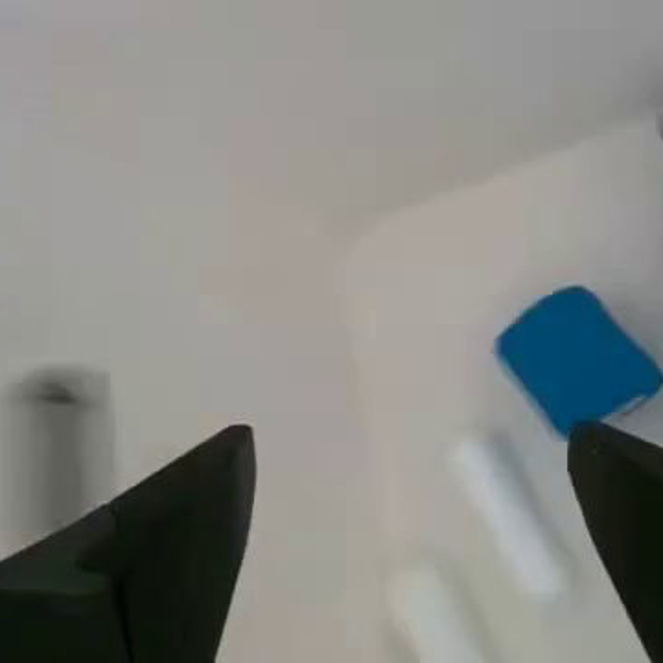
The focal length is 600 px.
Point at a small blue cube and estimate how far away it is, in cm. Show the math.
Position in the image: (586, 371)
Opposite edges: (534, 307), (618, 412)
Size in pixels = √((618 − 534)² + (412 − 307)²) = 134 px
Real size ≈ 5.4 cm
Distance from the camera = focal length × real size ÷ size in pixels = 600 × 5.4 ÷ 134 = 24.2 cm
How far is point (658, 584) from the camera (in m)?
0.080
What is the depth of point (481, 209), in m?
0.294
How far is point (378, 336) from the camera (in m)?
0.316
